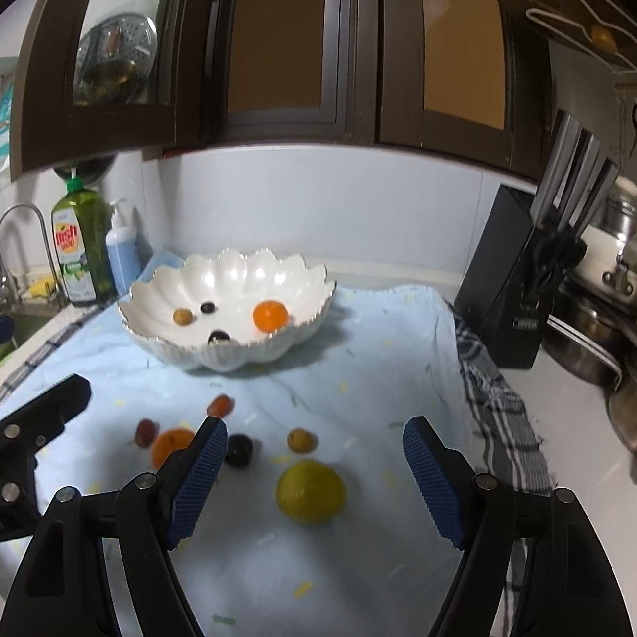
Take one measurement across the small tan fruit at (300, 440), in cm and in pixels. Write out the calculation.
Actual span ≈ 2.7 cm
Endpoints: (287, 435), (316, 448)
Apparent span = √((316 − 287)² + (448 − 435)²) = 32 px
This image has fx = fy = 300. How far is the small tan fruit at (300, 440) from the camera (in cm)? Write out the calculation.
Distance from the camera = focal length × actual span / apparent span = 300 × 2.7 / 32 = 25.3 cm
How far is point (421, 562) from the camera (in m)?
0.16
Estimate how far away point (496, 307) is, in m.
0.34
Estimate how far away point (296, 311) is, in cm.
42.0
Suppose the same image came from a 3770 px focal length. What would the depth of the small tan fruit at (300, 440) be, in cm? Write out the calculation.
Distance from the camera = focal length × actual span / apparent span = 3770 × 2.7 / 32 = 318.1 cm
